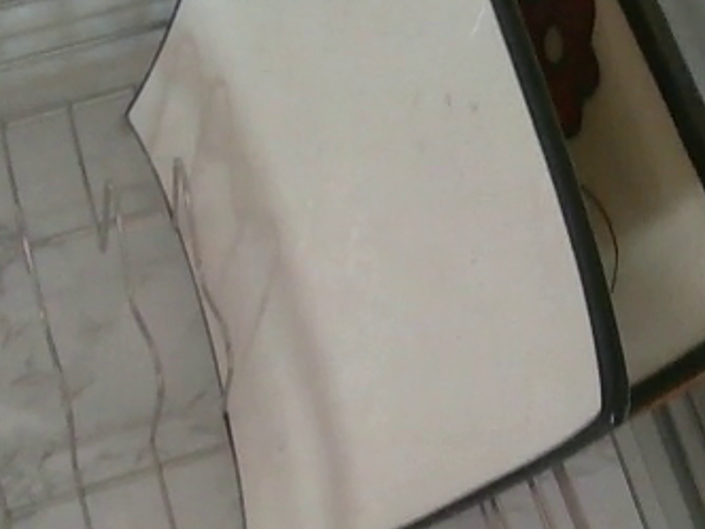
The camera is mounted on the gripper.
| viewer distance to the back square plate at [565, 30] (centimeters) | 19 |
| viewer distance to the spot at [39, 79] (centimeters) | 40 |
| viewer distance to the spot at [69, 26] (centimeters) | 37 |
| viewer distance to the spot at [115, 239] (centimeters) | 39 |
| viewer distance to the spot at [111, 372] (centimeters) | 37 |
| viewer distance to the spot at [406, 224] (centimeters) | 20 |
